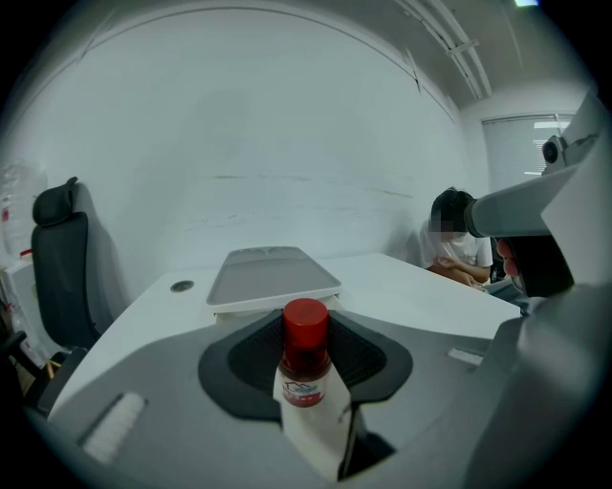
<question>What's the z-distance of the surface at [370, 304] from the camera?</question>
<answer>~28.9 centimetres</answer>
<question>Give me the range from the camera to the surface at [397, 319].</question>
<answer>~23.5 centimetres</answer>
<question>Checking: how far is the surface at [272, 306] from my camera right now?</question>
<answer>~17.4 centimetres</answer>
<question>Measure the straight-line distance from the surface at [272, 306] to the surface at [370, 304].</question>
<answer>~22.6 centimetres</answer>
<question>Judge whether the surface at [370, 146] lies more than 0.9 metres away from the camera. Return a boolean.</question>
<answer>false</answer>
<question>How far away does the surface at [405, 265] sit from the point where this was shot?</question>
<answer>~48.8 centimetres</answer>
